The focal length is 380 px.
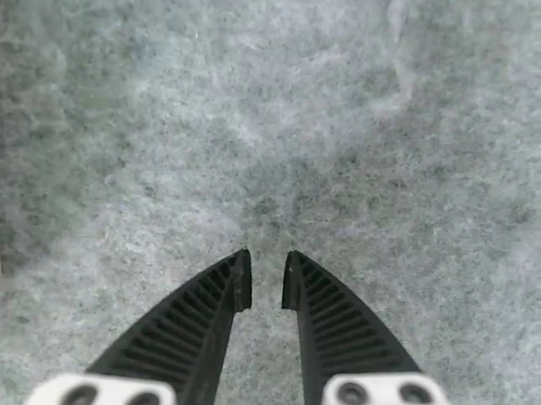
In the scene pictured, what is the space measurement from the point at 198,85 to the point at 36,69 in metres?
0.053

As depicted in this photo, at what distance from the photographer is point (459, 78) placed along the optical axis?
0.131 metres

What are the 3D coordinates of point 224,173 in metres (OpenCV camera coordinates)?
(-0.019, -0.010, 0.133)

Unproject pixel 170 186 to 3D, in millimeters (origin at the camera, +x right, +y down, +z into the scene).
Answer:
(-38, -6, 133)

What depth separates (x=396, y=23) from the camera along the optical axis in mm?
127

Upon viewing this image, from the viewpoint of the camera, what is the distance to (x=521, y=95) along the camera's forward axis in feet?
0.436

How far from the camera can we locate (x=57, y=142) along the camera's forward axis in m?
0.129

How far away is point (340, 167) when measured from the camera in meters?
0.134

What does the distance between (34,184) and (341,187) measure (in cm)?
10.6

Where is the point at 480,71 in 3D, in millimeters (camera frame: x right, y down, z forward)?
(69, -45, 131)

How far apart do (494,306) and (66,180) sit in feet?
0.530

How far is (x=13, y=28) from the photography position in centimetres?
12.3

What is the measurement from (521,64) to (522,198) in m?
0.047

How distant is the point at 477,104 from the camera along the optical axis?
0.133m

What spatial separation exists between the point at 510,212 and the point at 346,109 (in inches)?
2.79

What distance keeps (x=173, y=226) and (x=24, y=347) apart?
0.072m

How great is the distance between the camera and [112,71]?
0.416 ft

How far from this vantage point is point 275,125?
0.428 feet
